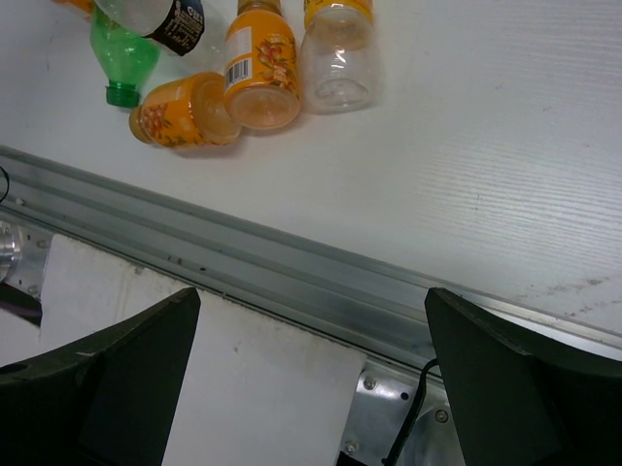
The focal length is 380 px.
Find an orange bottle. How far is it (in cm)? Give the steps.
Position in the image: (262, 99)
Edge pixels: (227, 64), (295, 64)
Size in pixels = 295 - 227 = 68 px
Physical size ~ 5.4 cm
Depth = focal length * physical size / size in pixels = 380 * 5.4 / 68 = 30.2 cm
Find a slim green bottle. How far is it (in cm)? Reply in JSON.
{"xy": [126, 55], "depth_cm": 38.5}
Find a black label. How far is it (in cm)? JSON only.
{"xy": [180, 31], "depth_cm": 31.9}
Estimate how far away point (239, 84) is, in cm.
29.1
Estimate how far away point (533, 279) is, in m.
0.284
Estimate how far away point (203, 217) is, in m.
0.392
